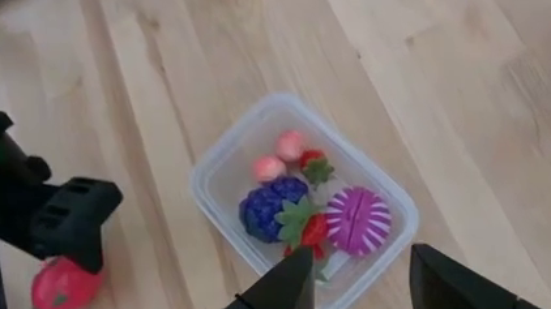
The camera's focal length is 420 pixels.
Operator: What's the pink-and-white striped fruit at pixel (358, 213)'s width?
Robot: Approximately 5.1 cm.
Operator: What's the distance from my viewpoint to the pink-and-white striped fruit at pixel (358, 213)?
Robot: 32.8 cm, roughly.
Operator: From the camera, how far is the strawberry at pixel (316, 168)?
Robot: About 37.4 cm.
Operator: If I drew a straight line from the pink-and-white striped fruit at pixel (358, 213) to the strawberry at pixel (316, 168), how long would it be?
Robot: Estimated: 6.8 cm.
